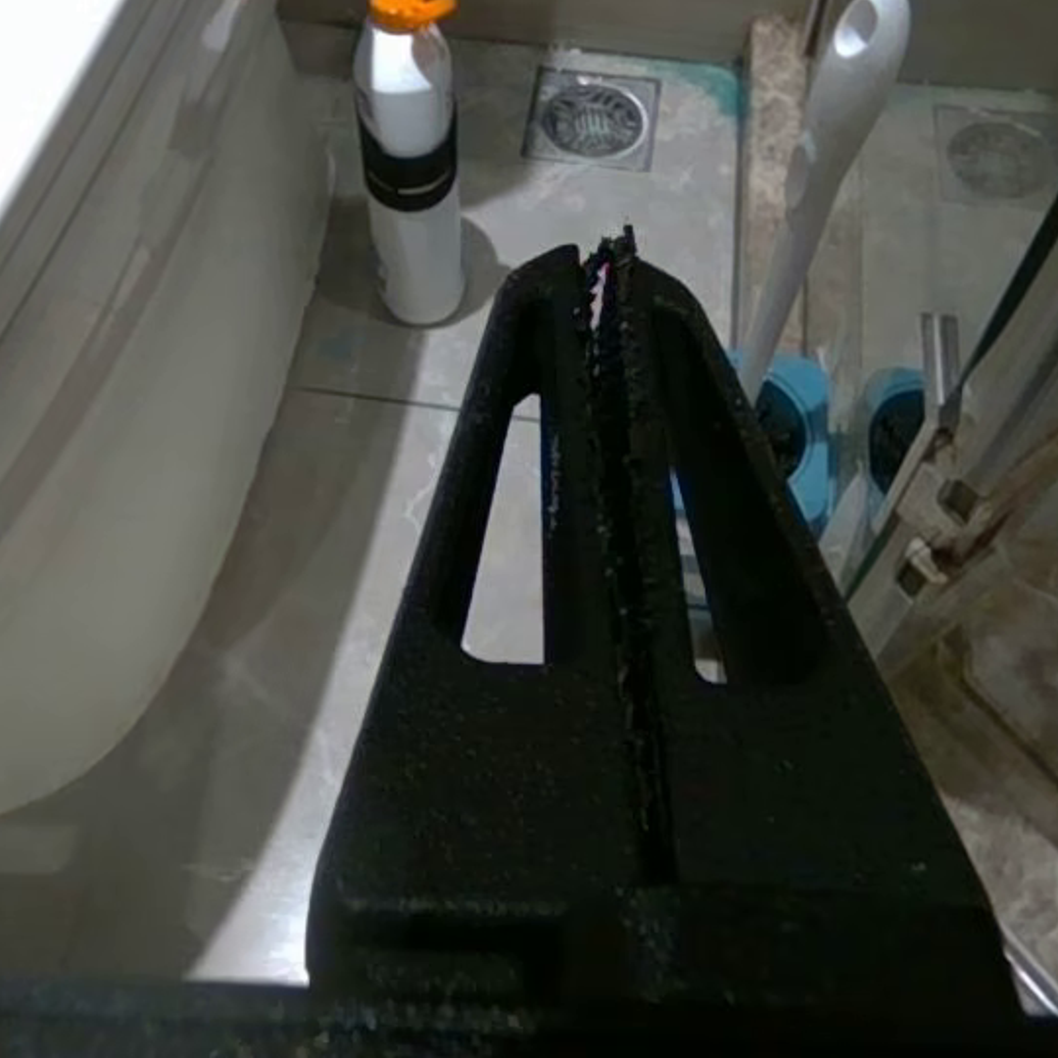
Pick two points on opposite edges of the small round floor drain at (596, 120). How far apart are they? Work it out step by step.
Real size: about 8.2 cm
Opposite edges: (537, 120), (643, 120)
Size in pixels = 643 - 537 = 106 px
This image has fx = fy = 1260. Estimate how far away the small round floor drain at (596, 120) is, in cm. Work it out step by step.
Depth = focal length * real size / size in pixels = 1260 * 8.2 / 106 = 97.5 cm
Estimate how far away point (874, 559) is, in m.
0.51
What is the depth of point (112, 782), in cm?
71.8
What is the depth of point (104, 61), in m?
0.42
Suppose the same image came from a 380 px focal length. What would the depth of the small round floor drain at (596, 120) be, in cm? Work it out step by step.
Depth = focal length * real size / size in pixels = 380 * 8.2 / 106 = 29.4 cm
